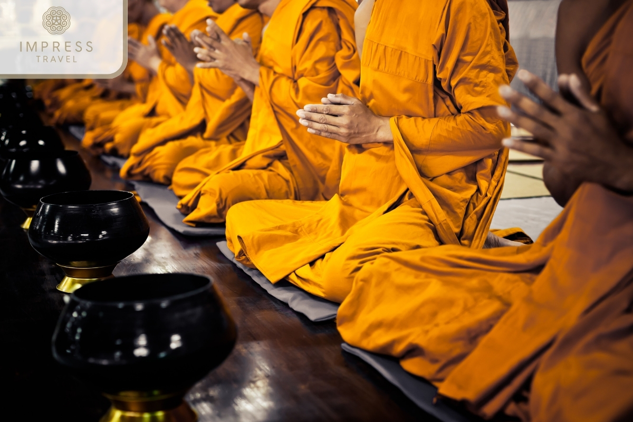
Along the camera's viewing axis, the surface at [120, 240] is 1.74 m out.
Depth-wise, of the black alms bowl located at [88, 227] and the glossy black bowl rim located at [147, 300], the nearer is the glossy black bowl rim.
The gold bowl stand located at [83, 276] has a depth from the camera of 1.82 m.
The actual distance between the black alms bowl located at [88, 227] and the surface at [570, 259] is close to 0.82 m.
